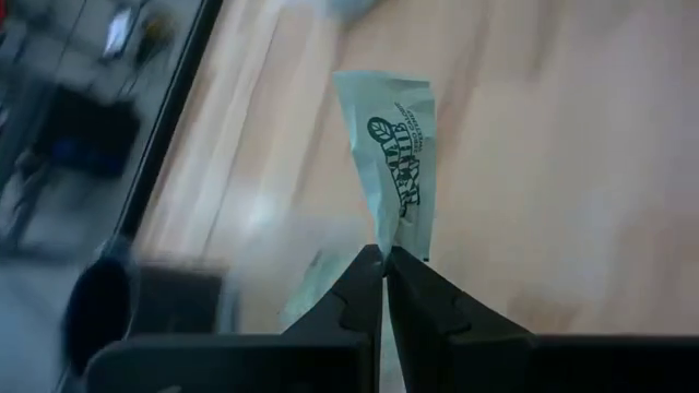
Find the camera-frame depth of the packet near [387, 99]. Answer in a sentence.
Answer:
Relative to the camera, the packet near [387, 99] sits at a depth of 0.110 metres.
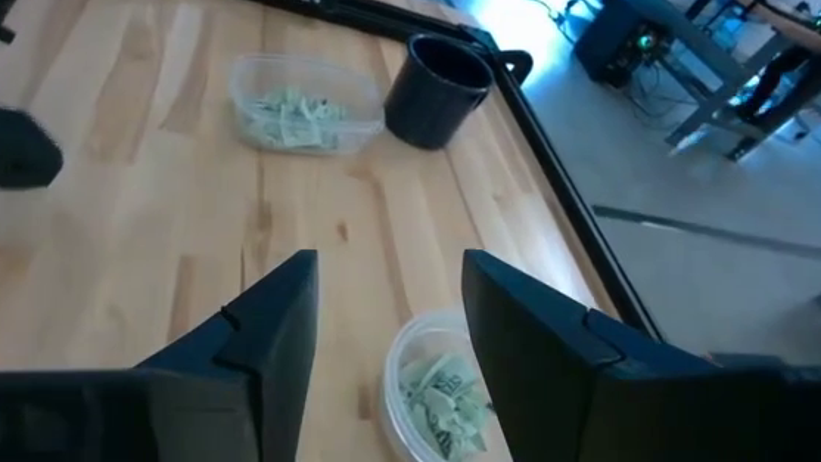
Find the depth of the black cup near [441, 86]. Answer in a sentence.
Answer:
Relative to the camera, the black cup near [441, 86] sits at a depth of 0.471 metres.
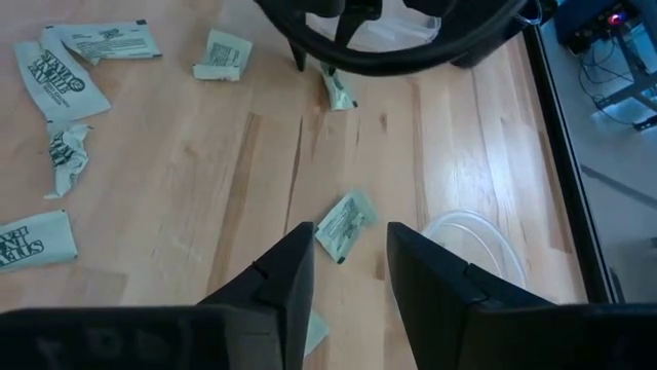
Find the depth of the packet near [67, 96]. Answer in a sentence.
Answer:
Relative to the camera, the packet near [67, 96] sits at a depth of 0.206 metres.
